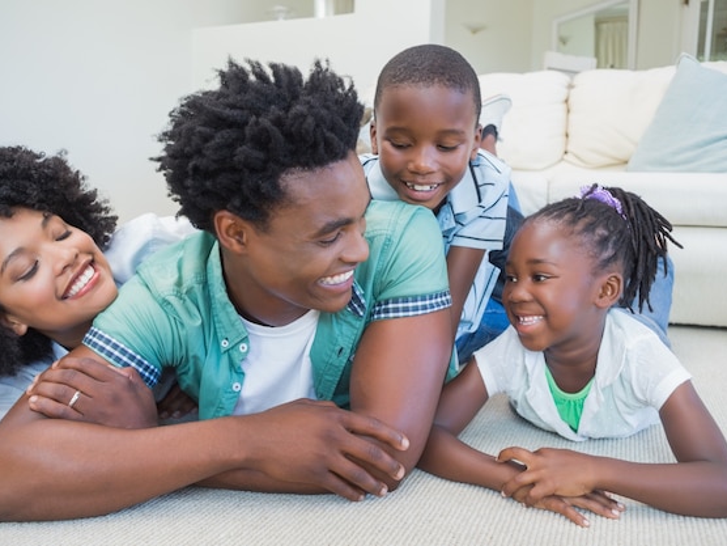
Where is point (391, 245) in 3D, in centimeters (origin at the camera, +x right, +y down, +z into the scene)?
(5, -5, 109)

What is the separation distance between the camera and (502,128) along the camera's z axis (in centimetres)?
293

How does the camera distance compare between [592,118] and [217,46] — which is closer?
[592,118]

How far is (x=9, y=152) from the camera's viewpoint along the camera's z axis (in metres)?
1.23

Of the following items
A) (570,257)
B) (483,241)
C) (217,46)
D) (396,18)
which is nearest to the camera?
(570,257)

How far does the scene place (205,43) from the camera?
415cm

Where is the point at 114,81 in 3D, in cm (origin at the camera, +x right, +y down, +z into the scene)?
(-139, -106, 352)

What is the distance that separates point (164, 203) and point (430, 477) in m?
3.31

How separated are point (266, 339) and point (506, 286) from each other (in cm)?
47

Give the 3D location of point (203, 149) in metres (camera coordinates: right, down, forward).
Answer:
(-0.24, -0.18, 0.94)

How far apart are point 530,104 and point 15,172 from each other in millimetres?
2370

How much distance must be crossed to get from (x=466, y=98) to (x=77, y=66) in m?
2.65

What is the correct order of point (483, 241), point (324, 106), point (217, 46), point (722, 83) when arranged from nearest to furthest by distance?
point (324, 106), point (483, 241), point (722, 83), point (217, 46)

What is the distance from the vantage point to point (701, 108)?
2431 mm

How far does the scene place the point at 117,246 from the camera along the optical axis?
135cm

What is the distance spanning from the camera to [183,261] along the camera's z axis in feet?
3.63

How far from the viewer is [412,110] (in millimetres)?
1309

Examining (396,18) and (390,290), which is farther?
(396,18)

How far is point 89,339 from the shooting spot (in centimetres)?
101

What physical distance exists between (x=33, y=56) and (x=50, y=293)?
2.39 meters

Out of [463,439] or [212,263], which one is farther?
[463,439]

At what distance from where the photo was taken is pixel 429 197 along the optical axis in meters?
1.37

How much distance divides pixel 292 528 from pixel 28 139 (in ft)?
8.98
